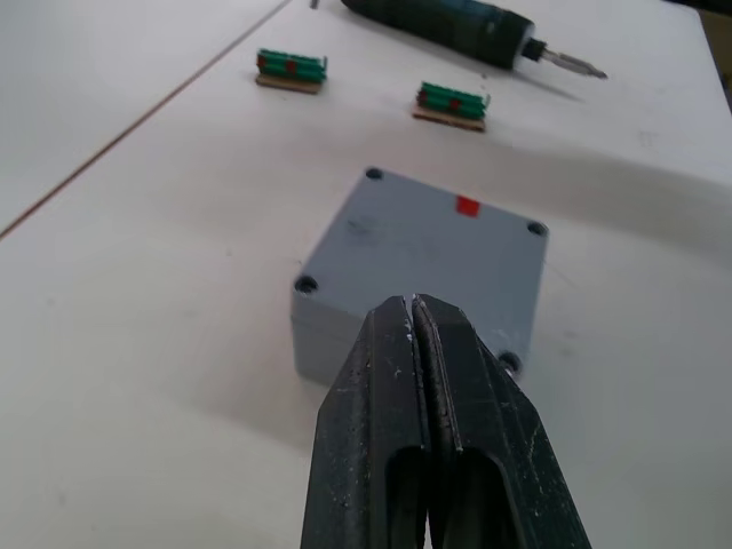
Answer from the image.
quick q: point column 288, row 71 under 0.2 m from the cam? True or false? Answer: false
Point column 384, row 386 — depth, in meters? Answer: about 0.07 m
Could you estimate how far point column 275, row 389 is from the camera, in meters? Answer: about 0.18 m
